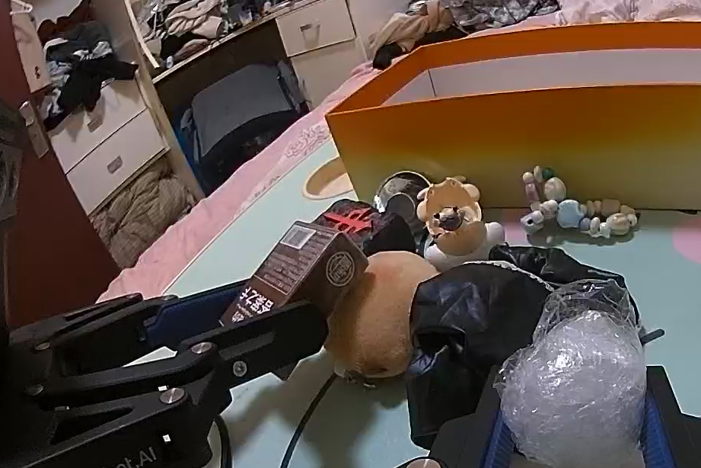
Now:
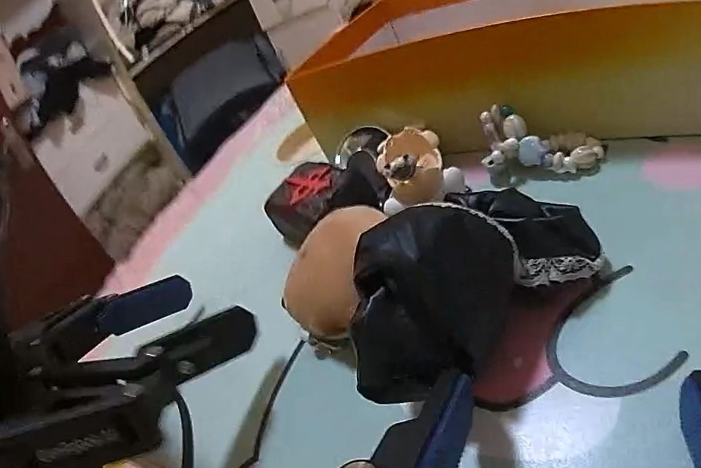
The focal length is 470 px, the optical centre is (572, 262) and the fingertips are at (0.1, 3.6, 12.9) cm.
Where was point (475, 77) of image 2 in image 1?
[511, 135]
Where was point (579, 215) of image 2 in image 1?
[622, 283]
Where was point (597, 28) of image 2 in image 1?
[631, 102]
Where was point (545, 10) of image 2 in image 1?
[581, 80]
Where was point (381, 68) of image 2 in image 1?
[419, 118]
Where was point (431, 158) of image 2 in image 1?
[471, 210]
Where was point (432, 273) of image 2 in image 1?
[496, 334]
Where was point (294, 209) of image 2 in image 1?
[334, 245]
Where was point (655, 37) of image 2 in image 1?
[684, 116]
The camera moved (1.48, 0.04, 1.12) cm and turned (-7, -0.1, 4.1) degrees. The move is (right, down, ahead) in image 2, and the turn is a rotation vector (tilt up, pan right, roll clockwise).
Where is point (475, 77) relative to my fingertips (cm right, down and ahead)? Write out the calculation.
In image 1: (511, 135)
Lens distortion: too large to triangulate
Depth: about 19.7 cm
Right of the camera: about -4.4 cm
Down from the camera: about -8.4 cm
From the fingertips = (right, down, depth) - fingertips = (-4.4, -8.4, 19.7) - (0.1, 3.6, 12.9) = (-4.5, -12.0, 6.8) cm
Between the fingers? no
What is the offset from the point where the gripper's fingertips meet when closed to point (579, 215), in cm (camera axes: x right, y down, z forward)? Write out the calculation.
In image 1: (622, 283)
Lens distortion: small
With the camera's turn undone = (622, 283) rotated by (7, 0.1, -4.1) degrees = (622, 222)
Parallax in x = 622 - 579 = 43 px
Pixels from centre = 622 - 572 = 50 px
Depth = (focal length * move right - pixels from centre * move ahead) / parallax = (470 * 1.48 - 50 * 1.12) / 43 = (695.6 - 56) / 43 = 639.6 / 43 = 14.9 cm
Right of the camera = (x - centre x) * depth / focal length = (579 - 572) * 14.9 / 470 = 0.2 cm
Down from the camera = (y - centre y) * depth / focal length = (215 - 262) * 14.9 / 470 = -1.5 cm
From the fingertips = (right, down, depth) - fingertips = (0.2, -1.5, 14.9) - (0.1, 3.6, 12.9) = (0.1, -5.1, 2.0) cm
Between the fingers? no
